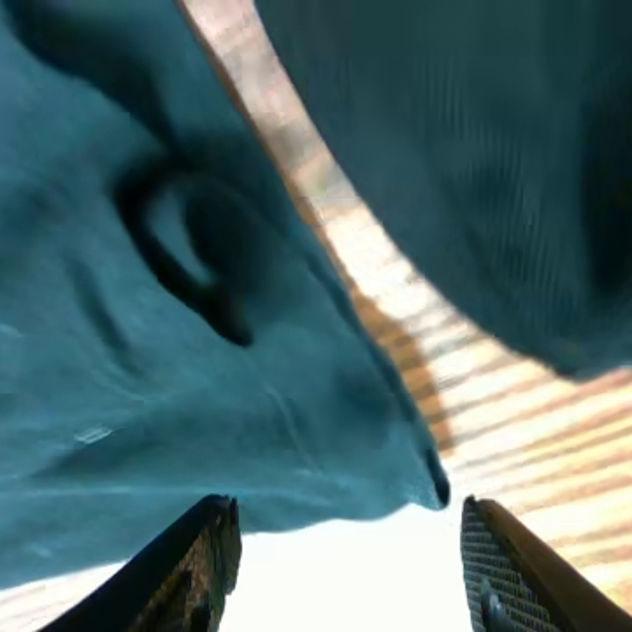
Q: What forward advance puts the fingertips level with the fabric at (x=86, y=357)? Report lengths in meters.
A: 0.016 m or so.
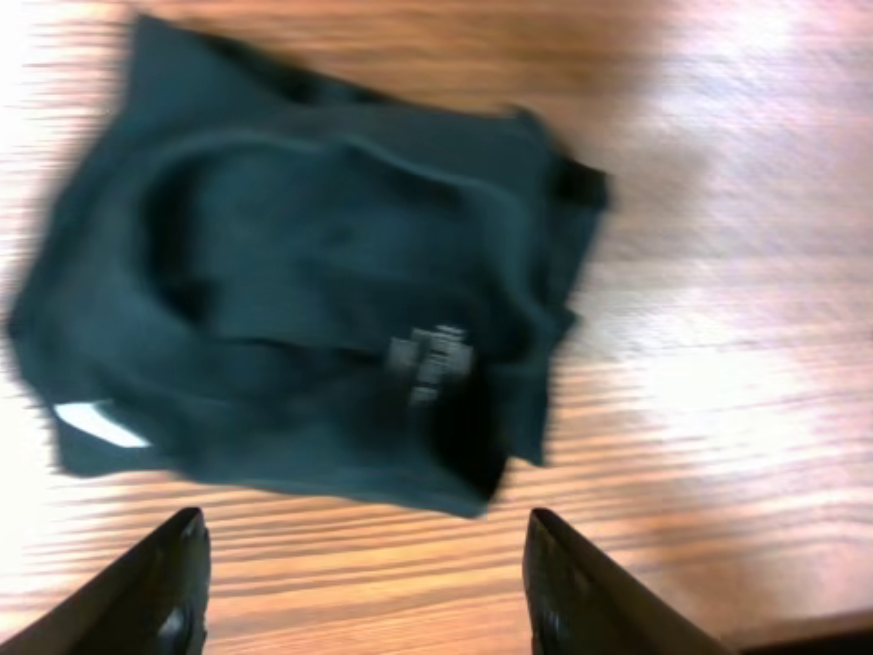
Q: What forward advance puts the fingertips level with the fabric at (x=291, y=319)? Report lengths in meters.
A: 0.078 m or so.
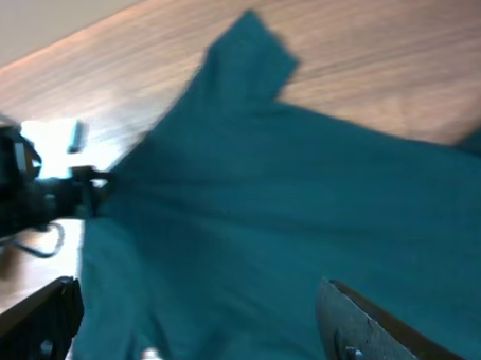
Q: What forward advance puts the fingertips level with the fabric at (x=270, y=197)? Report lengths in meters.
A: 0.310 m or so.
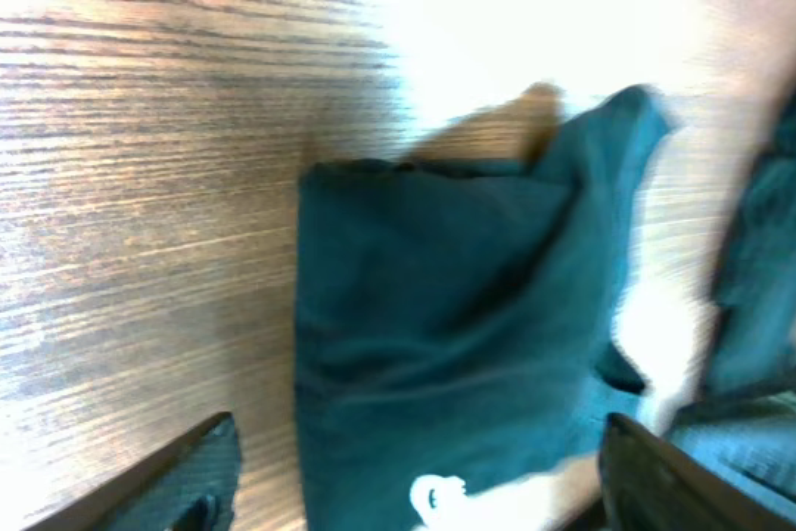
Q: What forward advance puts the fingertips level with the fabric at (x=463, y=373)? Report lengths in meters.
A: 0.069 m or so.
